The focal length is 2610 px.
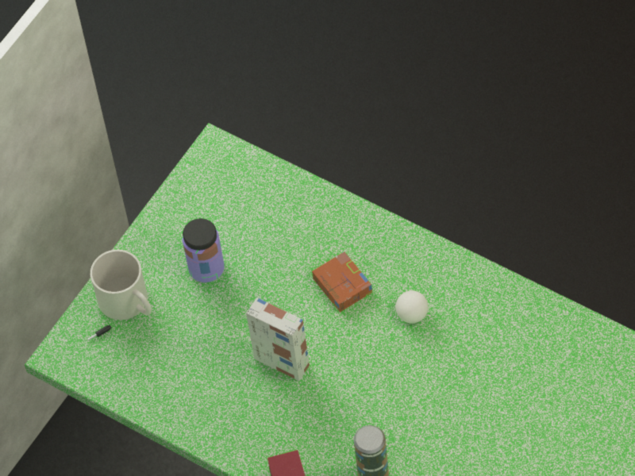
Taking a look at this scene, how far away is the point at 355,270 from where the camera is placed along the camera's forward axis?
4.608m

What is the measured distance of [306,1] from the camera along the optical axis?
604.1 centimetres

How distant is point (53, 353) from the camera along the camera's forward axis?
15.067 ft

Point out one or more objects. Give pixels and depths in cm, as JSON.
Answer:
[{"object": "mug", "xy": [120, 285], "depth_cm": 465.3}, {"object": "can", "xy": [371, 451], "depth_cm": 430.0}]

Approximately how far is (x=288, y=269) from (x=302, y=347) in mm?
228

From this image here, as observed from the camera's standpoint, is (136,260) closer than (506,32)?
Yes

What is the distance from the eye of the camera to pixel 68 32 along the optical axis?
4.807 metres

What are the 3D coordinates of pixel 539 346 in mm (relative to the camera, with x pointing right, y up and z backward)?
(385, -188, -4535)

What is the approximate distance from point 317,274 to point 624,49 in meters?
1.555

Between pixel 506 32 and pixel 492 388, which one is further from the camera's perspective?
pixel 506 32

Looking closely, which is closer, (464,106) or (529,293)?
(529,293)

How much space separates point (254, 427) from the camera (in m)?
4.488

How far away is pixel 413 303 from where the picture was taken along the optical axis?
178.48 inches

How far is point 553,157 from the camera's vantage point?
576.8 cm

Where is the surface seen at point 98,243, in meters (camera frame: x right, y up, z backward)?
(-0.446, -0.012, -5.334)

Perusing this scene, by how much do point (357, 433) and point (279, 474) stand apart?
161 millimetres

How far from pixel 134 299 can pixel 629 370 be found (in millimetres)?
870

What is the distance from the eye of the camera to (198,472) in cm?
541.4
